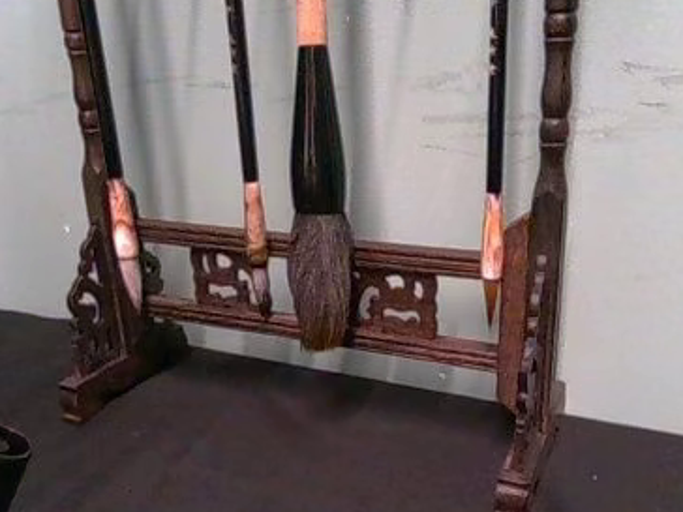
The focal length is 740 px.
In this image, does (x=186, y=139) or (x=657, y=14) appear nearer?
(x=657, y=14)

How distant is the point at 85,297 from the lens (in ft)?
1.50

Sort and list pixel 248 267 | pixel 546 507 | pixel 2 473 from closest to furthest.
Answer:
1. pixel 2 473
2. pixel 546 507
3. pixel 248 267

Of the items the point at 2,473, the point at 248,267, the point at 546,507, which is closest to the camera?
the point at 2,473

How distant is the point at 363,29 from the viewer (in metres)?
0.39

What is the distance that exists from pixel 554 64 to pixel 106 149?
0.23 metres

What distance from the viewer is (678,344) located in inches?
14.07

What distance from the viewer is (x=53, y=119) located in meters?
0.51

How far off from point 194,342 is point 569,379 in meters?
0.25

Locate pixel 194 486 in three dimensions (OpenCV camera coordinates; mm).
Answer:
(-72, 113, 355)

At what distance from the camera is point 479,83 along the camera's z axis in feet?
1.21

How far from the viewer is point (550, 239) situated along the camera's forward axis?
314 millimetres

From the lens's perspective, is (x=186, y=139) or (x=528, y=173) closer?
(x=528, y=173)

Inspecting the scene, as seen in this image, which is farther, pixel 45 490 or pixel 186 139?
pixel 186 139

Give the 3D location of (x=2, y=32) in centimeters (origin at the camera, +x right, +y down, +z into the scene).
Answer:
(-22.8, -15.0, 51.2)

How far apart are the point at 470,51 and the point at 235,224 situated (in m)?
0.18

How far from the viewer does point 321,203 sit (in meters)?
0.33

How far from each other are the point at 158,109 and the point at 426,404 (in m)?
0.24

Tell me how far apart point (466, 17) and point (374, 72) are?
0.06 m

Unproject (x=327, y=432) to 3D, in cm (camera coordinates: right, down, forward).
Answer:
(-0.8, 9.6, 39.4)

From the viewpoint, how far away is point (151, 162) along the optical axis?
0.48 m

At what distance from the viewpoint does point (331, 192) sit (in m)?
0.33

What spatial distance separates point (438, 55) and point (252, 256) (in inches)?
5.35
